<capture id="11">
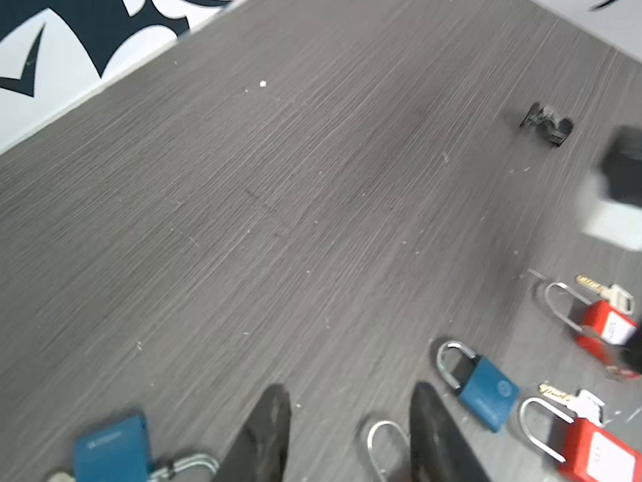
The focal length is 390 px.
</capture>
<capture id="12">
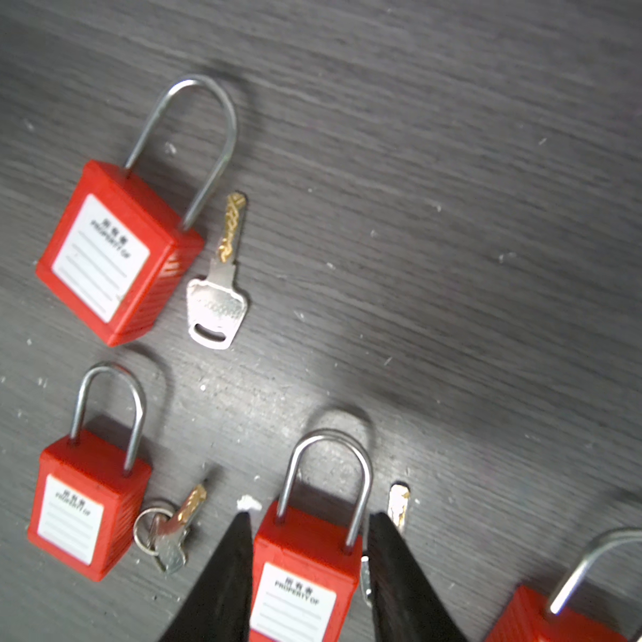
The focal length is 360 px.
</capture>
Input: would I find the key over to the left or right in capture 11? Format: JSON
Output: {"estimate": "right"}
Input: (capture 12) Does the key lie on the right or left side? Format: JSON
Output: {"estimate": "left"}
